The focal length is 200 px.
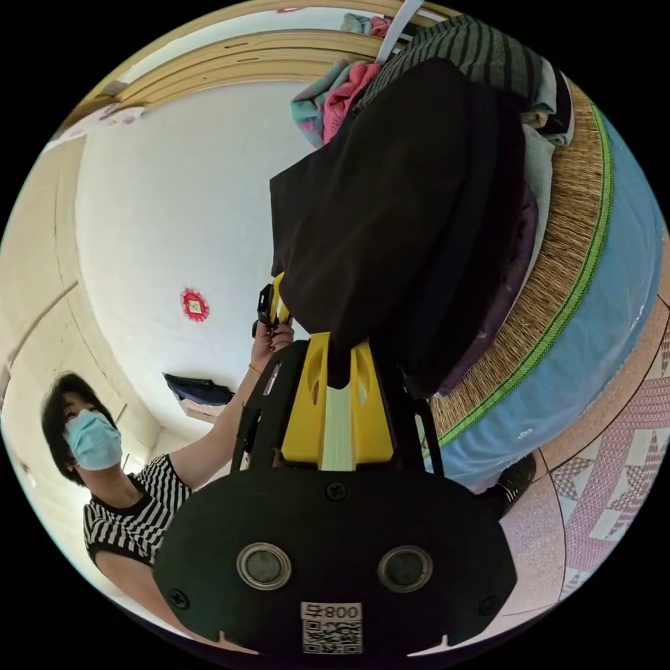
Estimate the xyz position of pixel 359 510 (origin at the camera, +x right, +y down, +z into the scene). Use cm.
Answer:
(0.6, 4.5, 4.0)

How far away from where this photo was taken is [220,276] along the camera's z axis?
3.539 ft

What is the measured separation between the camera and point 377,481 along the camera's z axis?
46 mm

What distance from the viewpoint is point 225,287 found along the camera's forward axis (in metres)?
1.14

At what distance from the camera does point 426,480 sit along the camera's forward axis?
4.6 cm

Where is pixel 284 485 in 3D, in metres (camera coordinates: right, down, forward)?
(-0.015, 0.041, 0.045)

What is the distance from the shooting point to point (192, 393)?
1811 mm

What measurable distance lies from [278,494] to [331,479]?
16 millimetres

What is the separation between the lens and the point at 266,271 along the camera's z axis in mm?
1113

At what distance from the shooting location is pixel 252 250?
1.01 metres

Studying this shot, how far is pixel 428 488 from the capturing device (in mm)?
43

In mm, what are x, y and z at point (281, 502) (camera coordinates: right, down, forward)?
(-15, 44, 41)

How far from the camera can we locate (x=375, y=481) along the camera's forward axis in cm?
4.6
